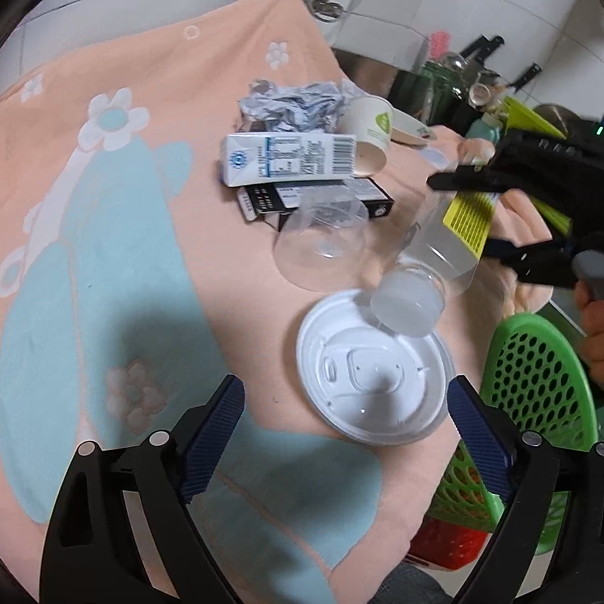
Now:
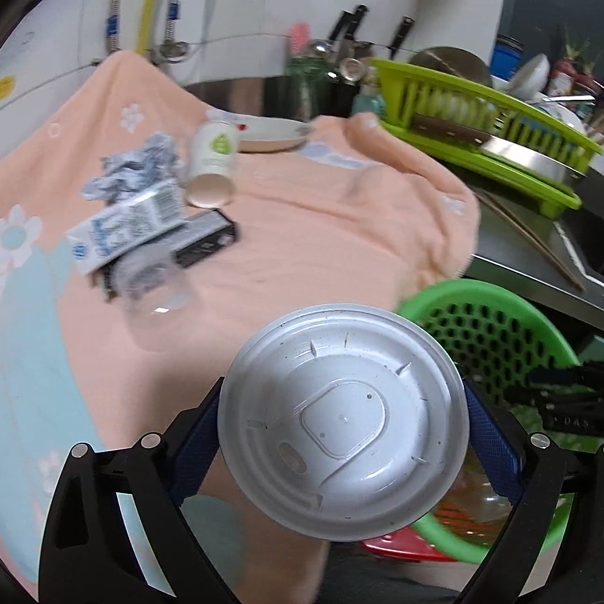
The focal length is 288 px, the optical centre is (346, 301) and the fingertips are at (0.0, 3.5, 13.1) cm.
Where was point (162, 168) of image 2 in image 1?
[330, 119]
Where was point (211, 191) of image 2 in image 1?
[362, 159]
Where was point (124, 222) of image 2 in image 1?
[298, 153]
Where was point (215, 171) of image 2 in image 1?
[377, 145]
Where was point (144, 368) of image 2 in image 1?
[291, 303]
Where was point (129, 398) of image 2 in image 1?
[267, 328]
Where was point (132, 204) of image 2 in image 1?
[310, 140]
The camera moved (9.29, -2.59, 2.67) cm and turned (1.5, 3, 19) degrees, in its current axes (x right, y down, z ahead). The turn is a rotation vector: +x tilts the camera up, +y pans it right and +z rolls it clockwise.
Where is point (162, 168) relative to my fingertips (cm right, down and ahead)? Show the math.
Same point in image 1: (330, 119)
Lens distortion: too large to triangulate
Depth ≈ 21.3 cm
Right of the camera ≈ -17.6 cm
Down from the camera ≈ -12.8 cm
Offset = (right, down, depth) − fingertips = (-17.6, -12.8, 21.3) − (0.0, 3.5, 13.1) = (-17.6, -16.3, 8.2) cm
Between the fingers? no
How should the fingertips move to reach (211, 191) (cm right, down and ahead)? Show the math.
Same point in image 1: (362, 159)
Lens distortion: too large to triangulate
Depth ≈ 25.8 cm
Right of the camera ≈ -13.9 cm
Down from the camera ≈ -11.3 cm
Offset = (right, down, depth) − fingertips = (-13.9, -11.3, 25.8) − (0.0, 3.5, 13.1) = (-13.9, -14.8, 12.7) cm
Between the fingers? no
